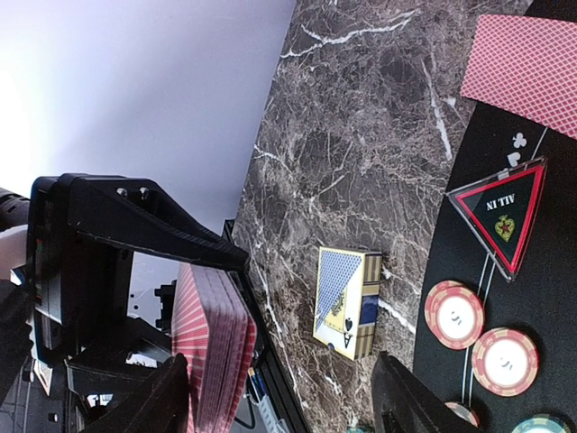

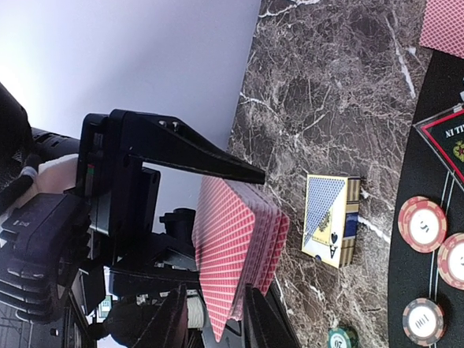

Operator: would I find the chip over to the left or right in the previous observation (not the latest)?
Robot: Right
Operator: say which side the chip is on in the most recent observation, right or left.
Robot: Right
